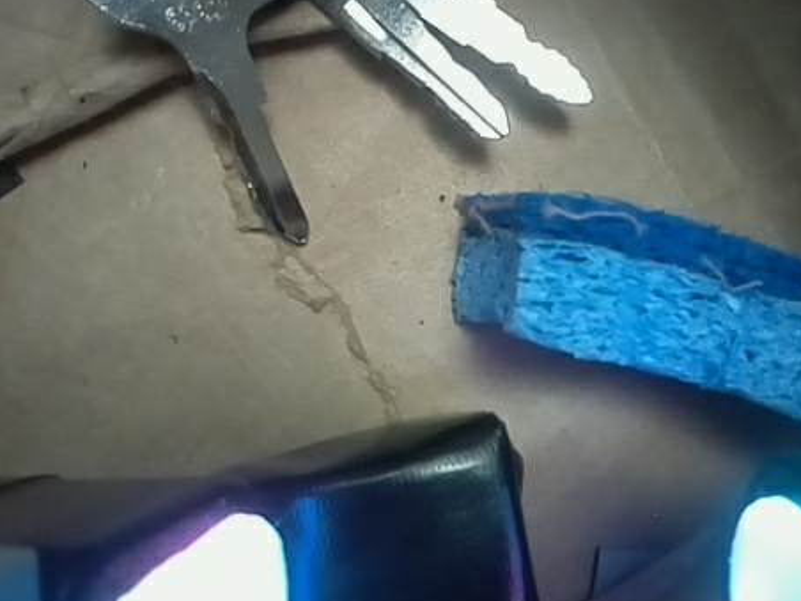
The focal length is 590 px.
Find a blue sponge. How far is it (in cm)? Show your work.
Position in the image: (592, 279)
Edge pixels: (683, 379), (727, 235)
Size in pixels = √((727 − 683)² + (379 − 235)²) = 151 px
Real size ≈ 1.8 cm
Distance = focal length × real size ÷ size in pixels = 590 × 1.8 ÷ 151 = 7.0 cm
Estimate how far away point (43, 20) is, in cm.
7.6
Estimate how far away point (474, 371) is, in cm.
9.1
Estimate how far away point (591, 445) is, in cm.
9.4
